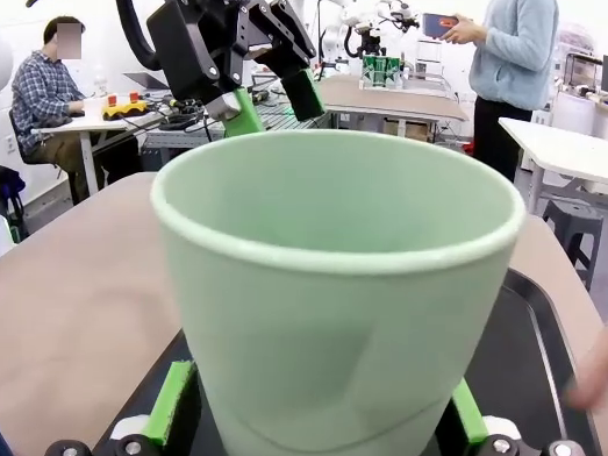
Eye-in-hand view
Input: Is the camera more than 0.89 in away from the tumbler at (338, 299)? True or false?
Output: true
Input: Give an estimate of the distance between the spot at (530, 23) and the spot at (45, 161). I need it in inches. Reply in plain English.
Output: 94.3 in
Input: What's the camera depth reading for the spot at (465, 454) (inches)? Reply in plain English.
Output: The depth is 3.5 in.
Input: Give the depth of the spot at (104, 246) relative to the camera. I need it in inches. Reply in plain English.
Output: Somewhere near 15.9 in.
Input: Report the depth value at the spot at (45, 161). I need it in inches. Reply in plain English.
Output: About 78.9 in.
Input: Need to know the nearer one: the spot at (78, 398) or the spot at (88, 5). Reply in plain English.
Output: It's the spot at (78, 398).
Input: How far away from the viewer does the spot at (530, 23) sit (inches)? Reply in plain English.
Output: 49.0 in.
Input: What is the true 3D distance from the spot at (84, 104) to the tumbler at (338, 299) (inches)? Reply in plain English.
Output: approx 77.0 in
